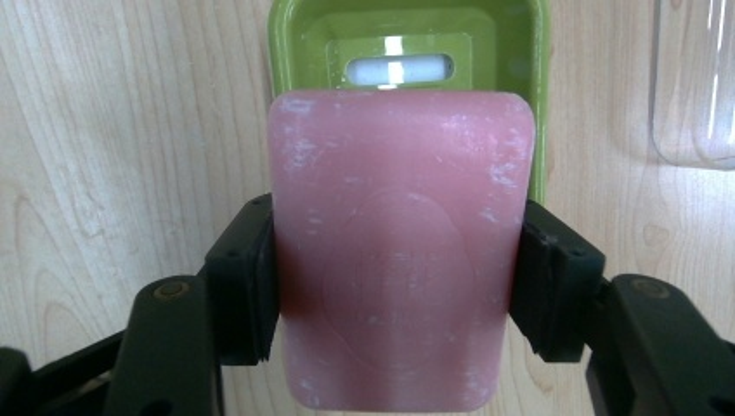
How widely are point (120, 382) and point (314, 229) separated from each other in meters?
0.03

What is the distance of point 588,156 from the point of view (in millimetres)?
173

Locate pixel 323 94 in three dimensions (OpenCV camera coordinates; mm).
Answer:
(-7, -19, 62)

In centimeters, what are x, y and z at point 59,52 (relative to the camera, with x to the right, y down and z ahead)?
(-11.5, -5.8, 14.0)

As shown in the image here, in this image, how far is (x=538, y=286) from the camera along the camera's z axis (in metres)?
0.07

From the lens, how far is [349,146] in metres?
0.06

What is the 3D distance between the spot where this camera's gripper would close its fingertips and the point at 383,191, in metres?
0.05

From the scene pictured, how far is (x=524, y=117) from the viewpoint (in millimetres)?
62

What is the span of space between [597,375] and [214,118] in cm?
14.8

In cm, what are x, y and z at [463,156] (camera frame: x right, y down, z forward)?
(1.6, -0.8, 6.2)

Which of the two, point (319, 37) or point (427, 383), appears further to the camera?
point (319, 37)

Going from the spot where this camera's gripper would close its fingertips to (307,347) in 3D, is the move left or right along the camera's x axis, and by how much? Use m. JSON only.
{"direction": "left", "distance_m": 0.021}

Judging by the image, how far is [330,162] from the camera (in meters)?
0.06

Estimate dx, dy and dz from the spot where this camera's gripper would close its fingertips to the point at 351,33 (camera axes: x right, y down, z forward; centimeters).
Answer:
(-1.5, -6.9, 2.3)

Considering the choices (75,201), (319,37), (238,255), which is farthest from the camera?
(75,201)

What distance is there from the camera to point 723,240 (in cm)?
19.0

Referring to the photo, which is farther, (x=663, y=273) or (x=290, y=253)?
(x=663, y=273)

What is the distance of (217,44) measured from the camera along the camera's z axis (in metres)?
0.15

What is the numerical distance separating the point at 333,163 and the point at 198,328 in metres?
0.03

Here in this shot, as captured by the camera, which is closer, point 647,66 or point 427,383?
point 427,383

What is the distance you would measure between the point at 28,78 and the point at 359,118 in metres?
0.15

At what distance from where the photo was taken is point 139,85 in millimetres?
145

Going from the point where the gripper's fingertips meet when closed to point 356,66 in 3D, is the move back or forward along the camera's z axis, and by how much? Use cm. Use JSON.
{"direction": "forward", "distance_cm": 2.8}

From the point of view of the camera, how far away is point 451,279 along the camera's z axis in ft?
0.22

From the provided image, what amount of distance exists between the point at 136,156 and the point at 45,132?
33 mm

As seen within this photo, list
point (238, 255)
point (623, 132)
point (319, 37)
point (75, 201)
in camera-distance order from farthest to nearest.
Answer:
point (623, 132)
point (75, 201)
point (319, 37)
point (238, 255)
